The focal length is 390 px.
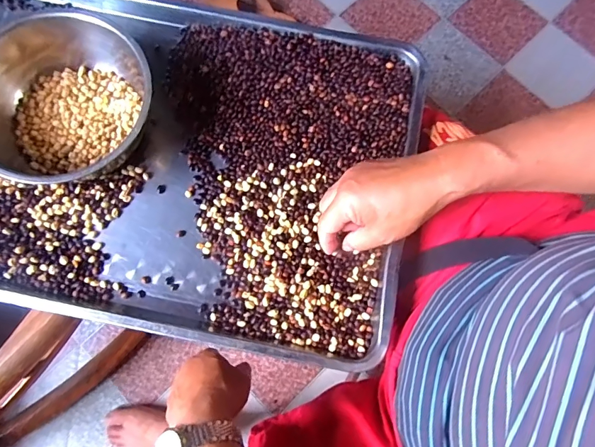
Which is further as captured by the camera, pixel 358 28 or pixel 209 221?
pixel 358 28

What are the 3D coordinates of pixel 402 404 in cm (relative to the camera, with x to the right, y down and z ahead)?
(9.8, 16.9, 36.8)

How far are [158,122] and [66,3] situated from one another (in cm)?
20.5

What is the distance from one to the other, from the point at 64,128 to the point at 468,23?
982 millimetres

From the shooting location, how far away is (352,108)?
1.545 ft

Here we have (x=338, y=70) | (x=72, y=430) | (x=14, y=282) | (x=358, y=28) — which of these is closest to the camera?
(x=14, y=282)

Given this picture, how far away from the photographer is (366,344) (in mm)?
419

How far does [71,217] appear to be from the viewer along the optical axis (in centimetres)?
43.0

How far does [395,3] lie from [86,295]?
102.0cm

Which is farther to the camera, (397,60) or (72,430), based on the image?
(72,430)

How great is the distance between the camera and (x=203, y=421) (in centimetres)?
33.8

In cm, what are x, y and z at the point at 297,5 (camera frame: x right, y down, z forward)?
(0.0, -54.1, 100.0)

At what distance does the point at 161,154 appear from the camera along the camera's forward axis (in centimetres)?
46.4

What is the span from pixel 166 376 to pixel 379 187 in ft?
2.036

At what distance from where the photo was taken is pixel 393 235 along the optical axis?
1.252 feet

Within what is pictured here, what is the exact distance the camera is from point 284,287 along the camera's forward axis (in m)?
0.422

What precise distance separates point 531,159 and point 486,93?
72.2cm

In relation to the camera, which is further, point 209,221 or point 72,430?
point 72,430

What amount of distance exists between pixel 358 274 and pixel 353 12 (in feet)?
2.657

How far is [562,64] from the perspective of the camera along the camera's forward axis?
1.070 metres

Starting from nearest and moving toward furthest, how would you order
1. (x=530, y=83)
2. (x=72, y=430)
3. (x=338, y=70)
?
1. (x=338, y=70)
2. (x=72, y=430)
3. (x=530, y=83)

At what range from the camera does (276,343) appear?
415 mm

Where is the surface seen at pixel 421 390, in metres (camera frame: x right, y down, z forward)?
(0.109, 0.148, 0.350)
